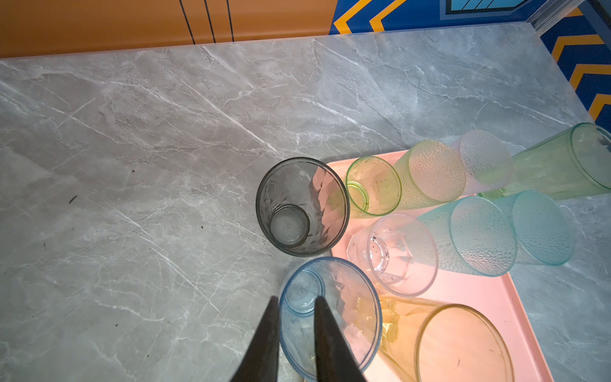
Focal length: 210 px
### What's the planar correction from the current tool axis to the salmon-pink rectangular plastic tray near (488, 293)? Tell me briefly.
Move 293mm right and 197mm down.

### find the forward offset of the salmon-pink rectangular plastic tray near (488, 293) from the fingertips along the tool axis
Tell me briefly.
162mm.

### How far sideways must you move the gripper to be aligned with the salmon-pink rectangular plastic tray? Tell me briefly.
Close to 293mm right.

